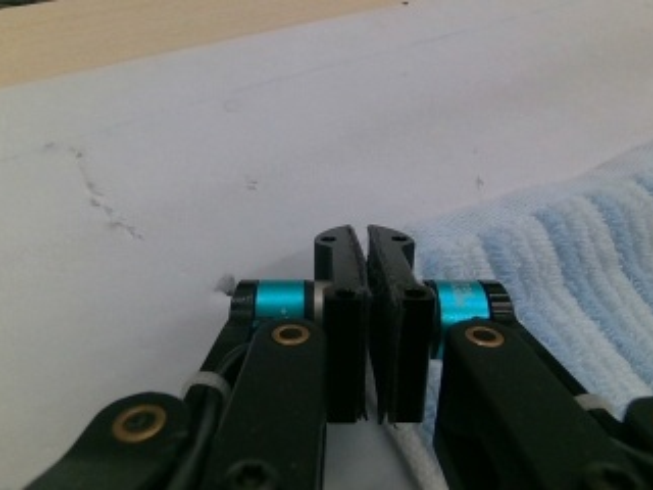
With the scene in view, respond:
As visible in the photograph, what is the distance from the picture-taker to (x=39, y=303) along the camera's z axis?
10.4 centimetres

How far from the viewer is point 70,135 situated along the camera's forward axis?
13.1cm

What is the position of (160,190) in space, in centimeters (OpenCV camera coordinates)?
(-4.8, -1.5, 12.5)

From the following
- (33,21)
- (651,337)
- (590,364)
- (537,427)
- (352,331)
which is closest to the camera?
(537,427)

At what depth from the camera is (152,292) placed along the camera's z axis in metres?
0.11

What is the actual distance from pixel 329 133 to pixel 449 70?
0.06 metres

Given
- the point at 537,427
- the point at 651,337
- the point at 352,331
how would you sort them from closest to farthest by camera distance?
1. the point at 537,427
2. the point at 352,331
3. the point at 651,337

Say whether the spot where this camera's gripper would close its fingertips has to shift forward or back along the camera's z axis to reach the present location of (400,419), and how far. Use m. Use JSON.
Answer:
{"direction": "back", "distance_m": 0.035}

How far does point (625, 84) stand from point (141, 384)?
0.679 ft

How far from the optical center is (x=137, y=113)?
0.457ft

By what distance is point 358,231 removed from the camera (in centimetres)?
12.7

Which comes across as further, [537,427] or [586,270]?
[586,270]

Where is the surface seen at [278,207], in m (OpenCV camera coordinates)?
(-0.014, -0.011, 0.128)

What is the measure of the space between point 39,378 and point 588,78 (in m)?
0.21

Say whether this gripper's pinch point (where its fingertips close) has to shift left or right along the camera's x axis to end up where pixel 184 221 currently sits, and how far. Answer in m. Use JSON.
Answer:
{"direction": "left", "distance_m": 0.046}

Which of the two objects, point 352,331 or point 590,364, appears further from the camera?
point 590,364

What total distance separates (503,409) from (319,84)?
0.13m

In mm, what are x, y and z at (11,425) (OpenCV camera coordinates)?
(-66, 38, 90)

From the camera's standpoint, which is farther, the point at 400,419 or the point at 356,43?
the point at 356,43

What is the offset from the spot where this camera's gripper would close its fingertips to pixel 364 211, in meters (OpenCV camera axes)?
(0.004, -0.017, 0.017)

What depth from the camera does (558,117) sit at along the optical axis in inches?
6.49

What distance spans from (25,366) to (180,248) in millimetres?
44

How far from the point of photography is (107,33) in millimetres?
157

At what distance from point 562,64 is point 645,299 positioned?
0.11 meters

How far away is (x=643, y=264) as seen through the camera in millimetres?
134

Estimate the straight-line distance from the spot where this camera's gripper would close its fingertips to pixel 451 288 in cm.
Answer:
3.7

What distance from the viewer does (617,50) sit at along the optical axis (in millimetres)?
194
